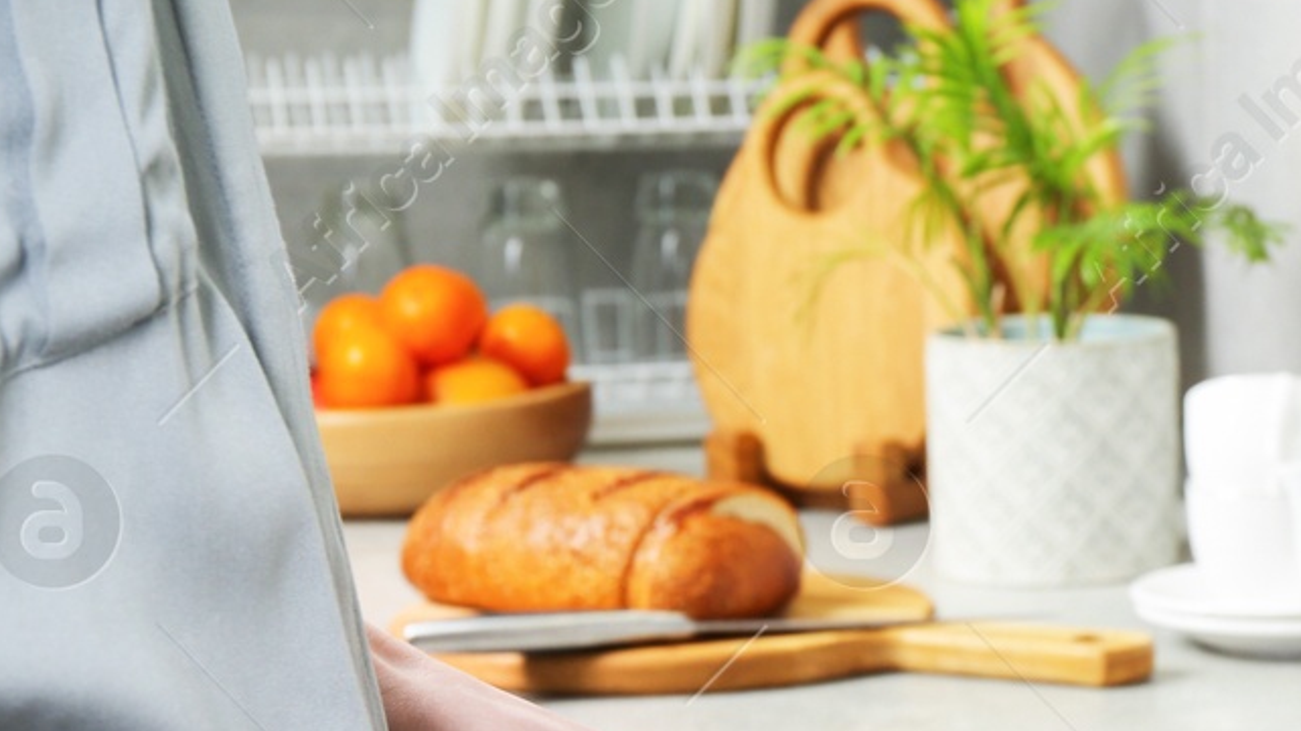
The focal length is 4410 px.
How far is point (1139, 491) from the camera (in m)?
2.06
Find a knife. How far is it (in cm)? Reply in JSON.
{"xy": [623, 626], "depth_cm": 178.5}
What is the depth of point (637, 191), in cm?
241.1
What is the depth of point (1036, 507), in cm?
202.9
